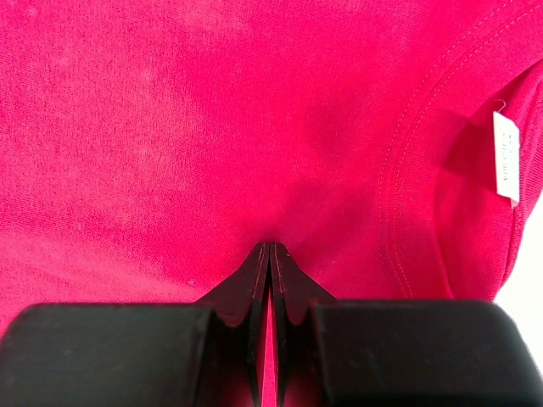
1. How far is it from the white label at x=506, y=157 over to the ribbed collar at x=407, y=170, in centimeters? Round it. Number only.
3
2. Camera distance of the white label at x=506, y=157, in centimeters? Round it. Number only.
12
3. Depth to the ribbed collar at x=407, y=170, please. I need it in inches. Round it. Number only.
5
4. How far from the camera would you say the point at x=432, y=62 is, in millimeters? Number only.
123
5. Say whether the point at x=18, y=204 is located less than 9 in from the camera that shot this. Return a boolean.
True
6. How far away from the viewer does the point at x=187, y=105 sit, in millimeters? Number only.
121
